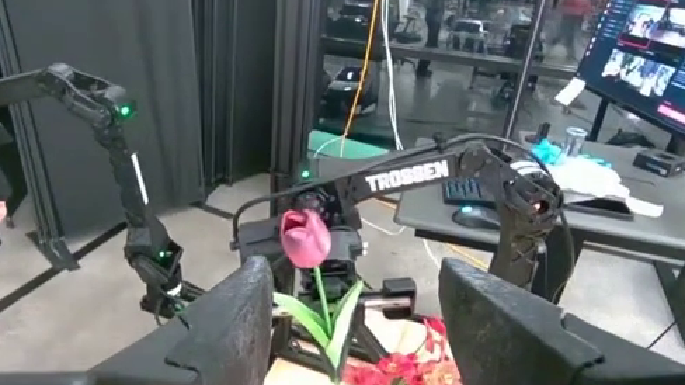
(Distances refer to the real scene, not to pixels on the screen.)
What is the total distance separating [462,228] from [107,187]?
1.927 metres

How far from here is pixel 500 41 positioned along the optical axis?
3.361 m

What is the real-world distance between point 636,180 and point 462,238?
1.771 ft

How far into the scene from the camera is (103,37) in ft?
6.532

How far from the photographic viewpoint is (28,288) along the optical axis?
1.952 metres

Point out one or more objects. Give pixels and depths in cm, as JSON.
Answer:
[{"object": "lit monitor", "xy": [674, 47], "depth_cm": 100.8}]

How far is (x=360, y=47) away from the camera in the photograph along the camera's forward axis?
3355mm

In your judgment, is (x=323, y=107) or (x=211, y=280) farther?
(x=323, y=107)

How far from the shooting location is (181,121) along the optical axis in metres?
2.453

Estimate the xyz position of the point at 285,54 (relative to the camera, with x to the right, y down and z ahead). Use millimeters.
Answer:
(-288, -692, 2268)

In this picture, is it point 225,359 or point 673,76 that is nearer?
point 225,359

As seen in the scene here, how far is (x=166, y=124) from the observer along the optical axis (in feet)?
7.834

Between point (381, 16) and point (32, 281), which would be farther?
point (381, 16)

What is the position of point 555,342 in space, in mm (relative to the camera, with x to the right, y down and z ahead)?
(30, 21, 66)

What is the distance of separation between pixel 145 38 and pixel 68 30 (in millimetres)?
346

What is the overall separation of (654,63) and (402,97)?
265.5cm

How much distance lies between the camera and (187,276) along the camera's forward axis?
215.4cm

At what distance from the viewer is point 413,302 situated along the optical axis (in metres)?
0.499
